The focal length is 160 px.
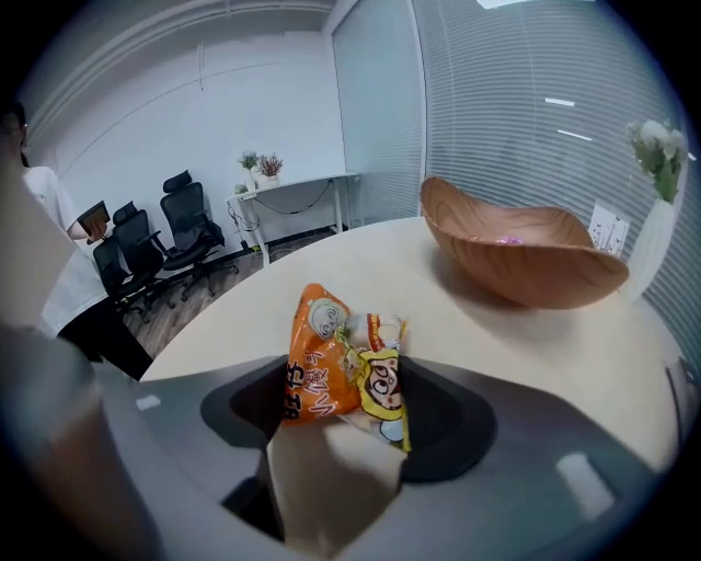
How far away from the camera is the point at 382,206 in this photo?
1.280 metres

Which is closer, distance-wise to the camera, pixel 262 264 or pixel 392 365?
pixel 392 365

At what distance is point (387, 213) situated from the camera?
1.264 m

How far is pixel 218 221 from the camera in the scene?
146.6cm

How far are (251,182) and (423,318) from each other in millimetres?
1559

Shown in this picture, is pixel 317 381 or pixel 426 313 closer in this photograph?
pixel 317 381

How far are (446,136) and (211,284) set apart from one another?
2.230 m

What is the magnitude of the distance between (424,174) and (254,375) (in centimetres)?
108.4

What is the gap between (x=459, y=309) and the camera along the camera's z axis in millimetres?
138

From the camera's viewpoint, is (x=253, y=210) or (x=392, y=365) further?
(x=253, y=210)

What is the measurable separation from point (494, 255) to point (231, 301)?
0.251m

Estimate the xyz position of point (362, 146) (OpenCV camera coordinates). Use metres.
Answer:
(0.113, -1.130, 1.198)

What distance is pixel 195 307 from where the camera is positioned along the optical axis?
1.191 m

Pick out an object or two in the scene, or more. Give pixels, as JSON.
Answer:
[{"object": "brown wooden bowl", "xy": [515, 262]}]

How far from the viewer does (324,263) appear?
8.63 inches

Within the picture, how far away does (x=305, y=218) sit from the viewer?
5.852 ft

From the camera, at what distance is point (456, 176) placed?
0.653 metres

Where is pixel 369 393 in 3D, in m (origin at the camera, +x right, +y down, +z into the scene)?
(0.010, 0.058, 0.072)
